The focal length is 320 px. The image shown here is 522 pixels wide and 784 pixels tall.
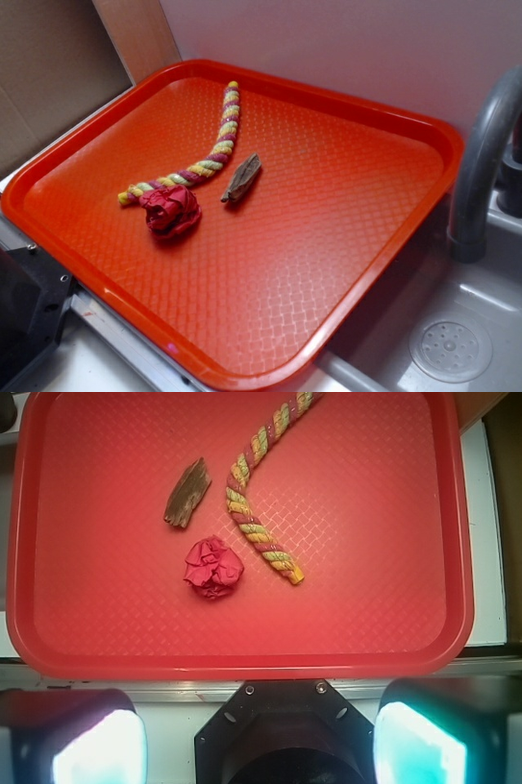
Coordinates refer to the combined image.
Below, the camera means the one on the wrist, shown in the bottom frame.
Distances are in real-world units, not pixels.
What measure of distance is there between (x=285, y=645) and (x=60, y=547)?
223mm

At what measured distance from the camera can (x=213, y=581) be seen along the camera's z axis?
9.75 inches

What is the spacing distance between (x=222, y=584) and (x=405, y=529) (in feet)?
0.57

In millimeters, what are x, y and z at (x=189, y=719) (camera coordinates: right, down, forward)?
(-62, 115, 272)

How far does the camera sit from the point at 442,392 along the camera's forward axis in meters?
0.29

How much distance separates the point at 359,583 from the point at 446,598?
8.1cm

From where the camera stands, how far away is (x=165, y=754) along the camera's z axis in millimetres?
269

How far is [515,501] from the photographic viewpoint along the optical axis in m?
0.28

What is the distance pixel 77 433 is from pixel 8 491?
87 millimetres

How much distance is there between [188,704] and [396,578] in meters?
0.21

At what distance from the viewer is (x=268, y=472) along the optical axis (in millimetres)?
289

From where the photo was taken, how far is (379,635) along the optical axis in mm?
282

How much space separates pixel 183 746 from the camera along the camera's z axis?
0.27 meters

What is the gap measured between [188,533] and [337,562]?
0.14 m

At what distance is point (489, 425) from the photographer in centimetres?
30.0

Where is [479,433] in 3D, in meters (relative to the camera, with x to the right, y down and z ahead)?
(0.218, -0.155, 0.304)

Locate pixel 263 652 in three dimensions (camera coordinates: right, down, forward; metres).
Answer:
(0.003, 0.057, 0.277)

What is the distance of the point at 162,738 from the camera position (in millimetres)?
270
